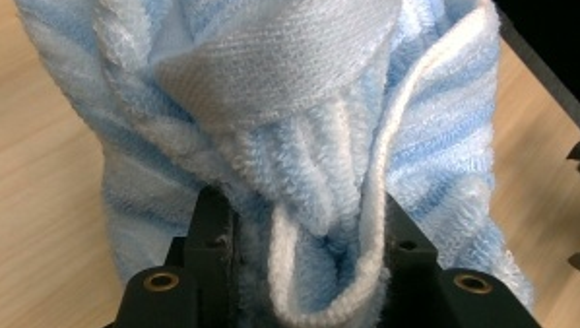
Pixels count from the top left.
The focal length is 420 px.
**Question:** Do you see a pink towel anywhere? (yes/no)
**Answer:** No

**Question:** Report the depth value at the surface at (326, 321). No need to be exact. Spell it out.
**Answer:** Seventy millimetres

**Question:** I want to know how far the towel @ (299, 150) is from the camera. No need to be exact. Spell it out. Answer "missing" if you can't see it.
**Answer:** Seventy-seven millimetres

